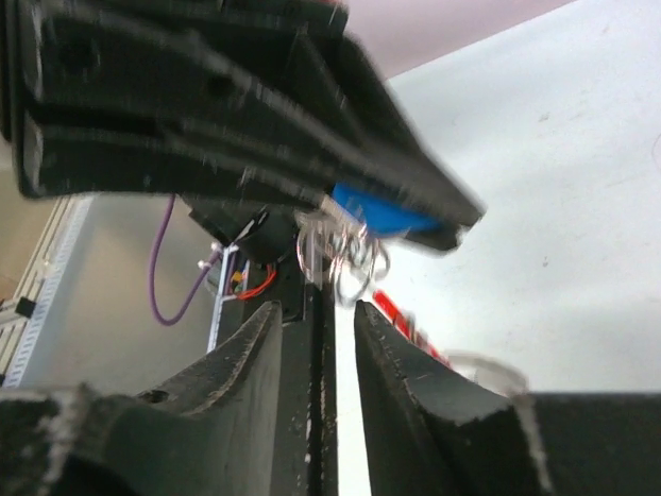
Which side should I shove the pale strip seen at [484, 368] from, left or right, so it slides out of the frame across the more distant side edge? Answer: right
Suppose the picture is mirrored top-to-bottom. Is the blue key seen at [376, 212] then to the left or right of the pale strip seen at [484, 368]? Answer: left
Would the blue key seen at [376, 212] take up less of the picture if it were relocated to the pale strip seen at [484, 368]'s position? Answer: yes
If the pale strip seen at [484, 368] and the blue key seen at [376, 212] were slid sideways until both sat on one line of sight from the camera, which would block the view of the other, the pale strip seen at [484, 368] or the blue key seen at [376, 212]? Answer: the blue key
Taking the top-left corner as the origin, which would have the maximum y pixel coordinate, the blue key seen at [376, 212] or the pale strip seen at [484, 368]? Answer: the pale strip
